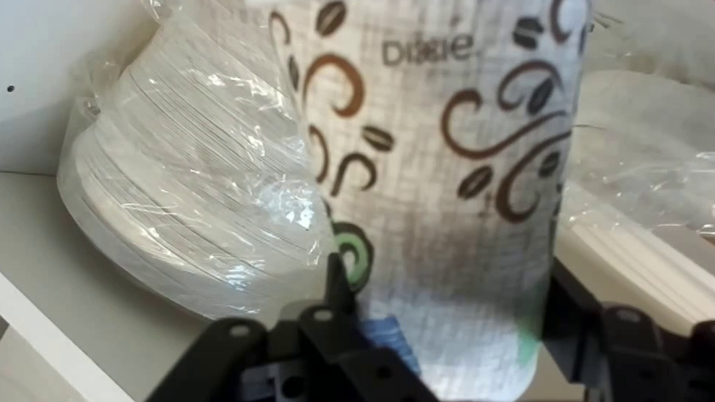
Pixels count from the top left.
[request] How distant is the spot at x=48, y=274 from the spot at x=348, y=14, in centimeters?
[reply] 28.8 cm
[request] Quick one: depth of the spot at x=196, y=291, in centimeters?
[reply] 34.0 cm
[request] Give the depth of the spot at x=172, y=155 relative to the camera. (in centimeters)
[reply] 33.4 cm
[request] Depth comparison between the spot at x=90, y=56 and the spot at x=118, y=330: which is farther?
[reply] The spot at x=90, y=56
[request] What's the straight distance from the spot at x=196, y=291 over to the spot at x=118, y=330, in centimeters?
[reply] 5.2 cm
[request] Order the spot at x=444, y=82 and the spot at x=48, y=274 by distance to the camera: which is closest?
[reply] The spot at x=444, y=82
